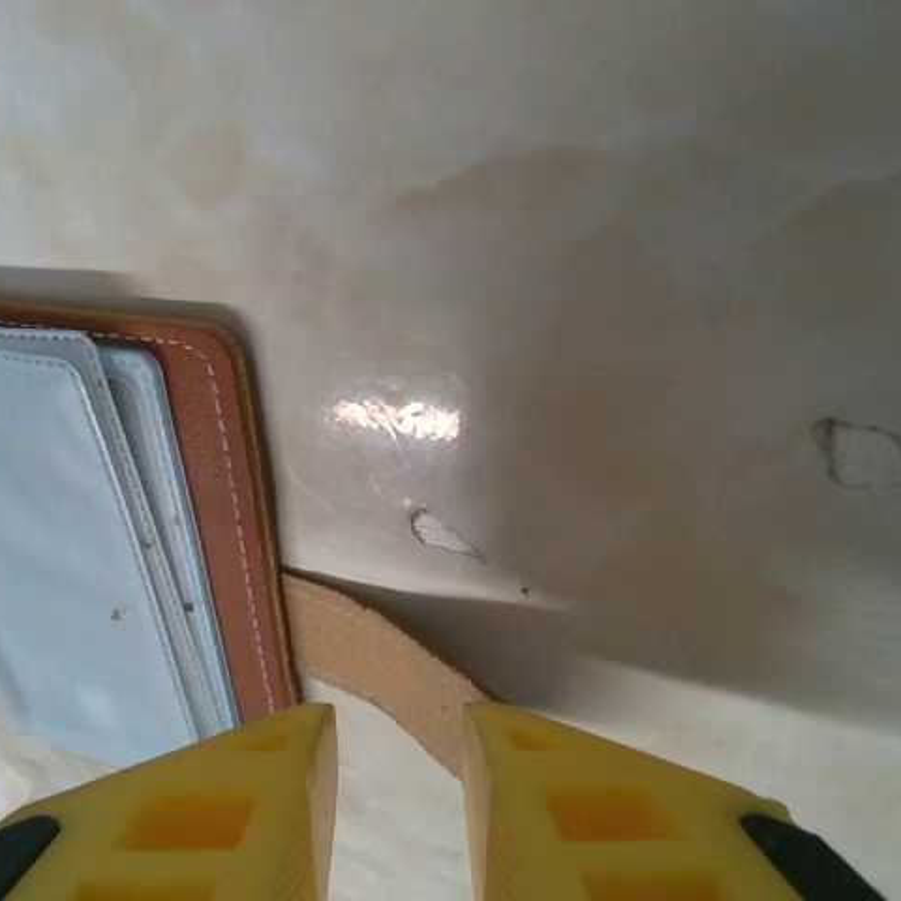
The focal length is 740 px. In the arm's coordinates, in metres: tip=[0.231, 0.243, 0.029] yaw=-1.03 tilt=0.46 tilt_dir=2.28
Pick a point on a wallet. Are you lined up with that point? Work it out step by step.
Wallet: at (21, 528)
Going straight down, the gripper lands at: (462, 632)
Error right in the picture ~ -0.074 m
Error up in the picture ~ 0.006 m
Picture right, in the arm's axes = (cos(yaw), sin(yaw)) = (cos(-1.03), sin(-1.03)) = (0.515, -0.857)
Picture up, in the arm's axes = (-sin(yaw), cos(yaw)) = (0.857, 0.515)
Move = error right * picture right + error up * picture up = -0.074 * (0.515, -0.857) + 0.006 * (0.857, 0.515) = (-0.033, 0.067) m
Goal = tip + move = (0.231, 0.243) + (-0.033, 0.067) = (0.198, 0.310) m
Distance to move = sqrt((-0.033)**2 + 0.067**2) = 0.075 m
Lined up (within 0.02 m)? 0.075 >= 0.02, so no
